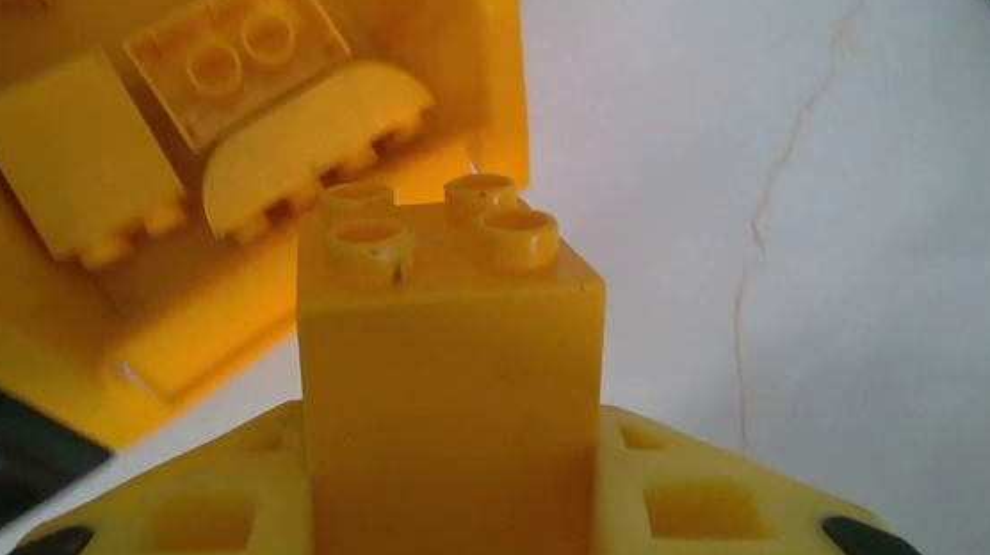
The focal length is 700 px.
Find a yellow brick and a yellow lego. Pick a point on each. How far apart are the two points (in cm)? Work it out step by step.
Yellow brick: at (449, 333), depth ≈ 6.9 cm
Yellow lego: at (70, 141), depth ≈ 16.0 cm
Gap in the image plane ≈ 9.0 cm
Depth gap = 16.0 − 6.9 = 9.1 cm
Total distance = √(gap in the image plane² + depth gap²) = √(9.0² + 9.1²) = 12.8 cm
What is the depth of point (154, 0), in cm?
19.3
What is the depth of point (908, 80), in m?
0.254
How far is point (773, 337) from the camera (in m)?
0.234
